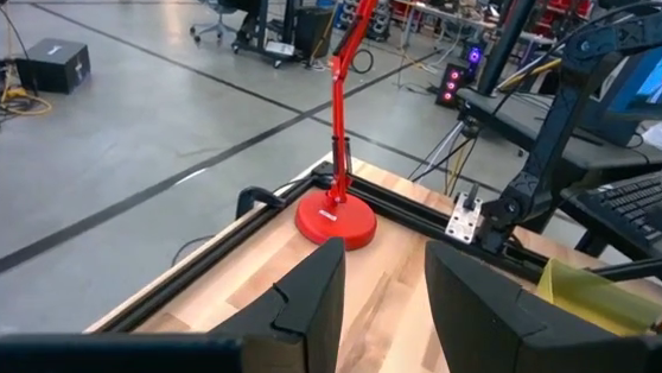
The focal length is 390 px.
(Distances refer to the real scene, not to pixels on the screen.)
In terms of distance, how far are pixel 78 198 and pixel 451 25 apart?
19.903 ft

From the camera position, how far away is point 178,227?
1848 millimetres

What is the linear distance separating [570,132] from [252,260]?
0.522 metres

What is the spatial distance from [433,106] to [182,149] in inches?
108.30

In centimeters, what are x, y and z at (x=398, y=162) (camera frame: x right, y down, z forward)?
(50.9, -18.3, 288.3)

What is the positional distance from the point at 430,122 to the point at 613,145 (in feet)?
9.128

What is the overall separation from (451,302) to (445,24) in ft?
23.119

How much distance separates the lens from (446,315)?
8.8 cm

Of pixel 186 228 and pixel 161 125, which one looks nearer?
pixel 186 228

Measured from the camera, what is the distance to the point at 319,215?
675 mm

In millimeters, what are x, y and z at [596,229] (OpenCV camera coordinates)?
(582, 95, 807)

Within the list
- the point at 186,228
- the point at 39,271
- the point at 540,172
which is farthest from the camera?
the point at 186,228

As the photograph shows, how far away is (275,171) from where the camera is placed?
95.45 inches

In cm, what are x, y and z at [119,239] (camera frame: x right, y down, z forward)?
(-92.2, 23.1, 171.7)

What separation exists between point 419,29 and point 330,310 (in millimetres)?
7330

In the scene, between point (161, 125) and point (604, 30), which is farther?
point (161, 125)

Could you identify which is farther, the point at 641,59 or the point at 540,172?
the point at 641,59

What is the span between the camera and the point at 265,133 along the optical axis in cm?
284.7

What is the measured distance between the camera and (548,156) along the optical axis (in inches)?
22.87

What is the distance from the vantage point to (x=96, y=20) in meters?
4.222

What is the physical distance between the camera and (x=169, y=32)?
14.476 ft

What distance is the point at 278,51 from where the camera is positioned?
421.3cm

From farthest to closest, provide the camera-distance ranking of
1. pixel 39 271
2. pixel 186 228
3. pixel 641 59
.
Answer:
1. pixel 186 228
2. pixel 39 271
3. pixel 641 59
